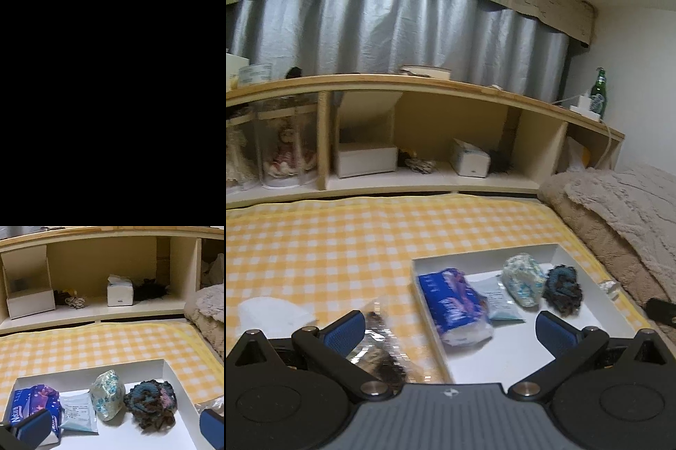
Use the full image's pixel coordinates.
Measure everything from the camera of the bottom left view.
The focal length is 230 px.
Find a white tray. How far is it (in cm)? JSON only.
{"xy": [165, 370], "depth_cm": 47.0}
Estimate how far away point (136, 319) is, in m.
0.771
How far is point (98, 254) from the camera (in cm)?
84.8
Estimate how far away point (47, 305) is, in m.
0.776
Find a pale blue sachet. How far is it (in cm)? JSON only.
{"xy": [78, 414], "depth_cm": 39.7}
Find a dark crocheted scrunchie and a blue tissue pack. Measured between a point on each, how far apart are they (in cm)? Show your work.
Dark crocheted scrunchie: at (150, 407), depth ≈ 35.8 cm
Blue tissue pack: at (30, 405), depth ≈ 36.2 cm
Offset across the image ≈ 20.4 cm
Depth offset = 36.2 - 35.8 = 0.4 cm
Total distance = √(offset across the image² + depth offset²) = √(20.4² + 0.4²) = 20.4 cm
